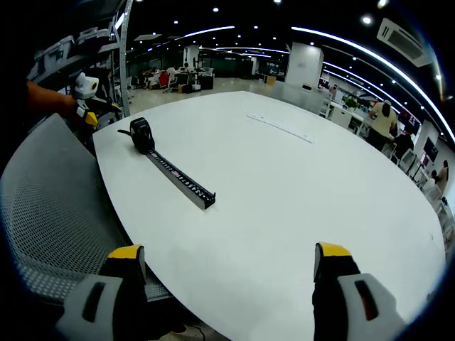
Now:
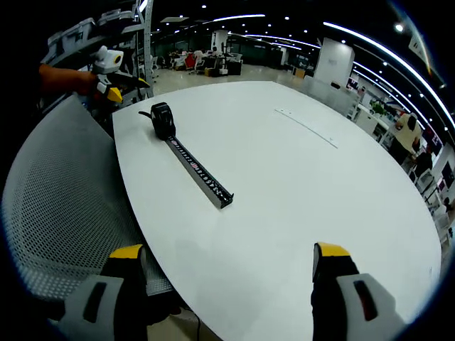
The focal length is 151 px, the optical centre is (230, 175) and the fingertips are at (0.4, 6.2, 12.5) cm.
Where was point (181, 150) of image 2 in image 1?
[161, 161]
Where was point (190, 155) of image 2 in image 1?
[170, 164]
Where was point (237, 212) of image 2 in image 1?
[222, 212]
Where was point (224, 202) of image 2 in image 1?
[207, 202]
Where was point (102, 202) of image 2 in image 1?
[89, 213]
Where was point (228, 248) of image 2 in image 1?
[217, 246]
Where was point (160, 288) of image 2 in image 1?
[157, 293]
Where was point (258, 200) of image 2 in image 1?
[240, 198]
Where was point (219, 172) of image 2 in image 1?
[199, 177]
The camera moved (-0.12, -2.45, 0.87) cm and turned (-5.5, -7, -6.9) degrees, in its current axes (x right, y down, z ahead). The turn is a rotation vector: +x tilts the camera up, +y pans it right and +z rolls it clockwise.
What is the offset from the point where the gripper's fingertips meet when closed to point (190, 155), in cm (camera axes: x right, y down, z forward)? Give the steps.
Match in image 1: (170, 164)
Lens distortion: small
Corrected for the turn = (170, 164) rotated by (5.5, 7, 6.9) degrees = (192, 144)
Shift in y = 144 - 155 = -11 px
Pixels from centre = 144 - 175 = -31 px
Depth = (focal length · move down - pixels from centre · move ahead) / shift = (151 · (-2.45) - (-31) · 0.87) / (-11) = (-369.95 - (-26.97)) / (-11) = -342.98 / (-11) = 31.2 cm
Right of the camera ≈ -8.5 cm
Down from the camera ≈ -4.4 cm
From the fingertips = (right, down, depth) - fingertips = (-8.5, -4.4, 31.2) - (0.4, 6.2, 12.5) = (-8.9, -10.6, 18.7) cm
Between the fingers? no
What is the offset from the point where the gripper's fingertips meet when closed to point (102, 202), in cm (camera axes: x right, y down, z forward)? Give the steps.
Match in image 1: (89, 213)
Lens distortion: too large to triangulate
Estimated depth ≈ 18.3 cm
Right of the camera ≈ -21.5 cm
Down from the camera ≈ 4.6 cm
From the fingertips = (right, down, depth) - fingertips = (-21.5, 4.6, 18.3) - (0.4, 6.2, 12.5) = (-21.9, -1.6, 5.8) cm
Between the fingers? no
